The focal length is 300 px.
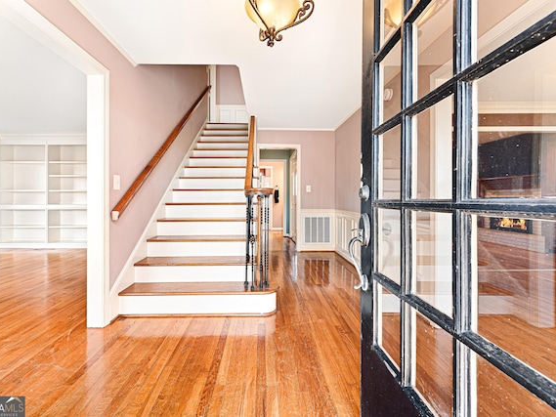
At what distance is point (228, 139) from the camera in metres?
5.58

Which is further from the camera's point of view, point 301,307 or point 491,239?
point 301,307

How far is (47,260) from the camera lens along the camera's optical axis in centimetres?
503

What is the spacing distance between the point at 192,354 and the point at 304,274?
7.27 ft

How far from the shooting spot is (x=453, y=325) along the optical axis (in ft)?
1.83

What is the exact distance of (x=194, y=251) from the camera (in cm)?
310

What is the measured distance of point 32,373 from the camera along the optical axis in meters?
1.70

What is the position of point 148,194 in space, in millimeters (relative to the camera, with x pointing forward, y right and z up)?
(3162, -1389, 145)

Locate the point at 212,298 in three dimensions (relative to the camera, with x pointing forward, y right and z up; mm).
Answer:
(2513, -555, -762)

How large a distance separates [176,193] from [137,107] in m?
1.31

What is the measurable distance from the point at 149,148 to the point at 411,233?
10.2ft

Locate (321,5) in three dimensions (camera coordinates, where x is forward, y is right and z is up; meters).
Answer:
(2.07, 0.31, 1.41)

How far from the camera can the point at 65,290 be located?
3.29 m

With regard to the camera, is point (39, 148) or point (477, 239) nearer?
point (477, 239)

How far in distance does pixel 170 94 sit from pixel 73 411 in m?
3.58

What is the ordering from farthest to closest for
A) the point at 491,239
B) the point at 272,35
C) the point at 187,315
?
the point at 187,315, the point at 272,35, the point at 491,239

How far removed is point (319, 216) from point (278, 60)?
3430 millimetres

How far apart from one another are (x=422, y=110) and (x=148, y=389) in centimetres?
180

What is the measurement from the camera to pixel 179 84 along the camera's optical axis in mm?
4348

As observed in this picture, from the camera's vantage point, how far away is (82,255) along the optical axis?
5.47m

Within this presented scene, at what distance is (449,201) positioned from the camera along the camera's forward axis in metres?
0.58

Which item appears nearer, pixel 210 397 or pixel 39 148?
pixel 210 397

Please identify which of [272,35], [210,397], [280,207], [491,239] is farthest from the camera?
[280,207]
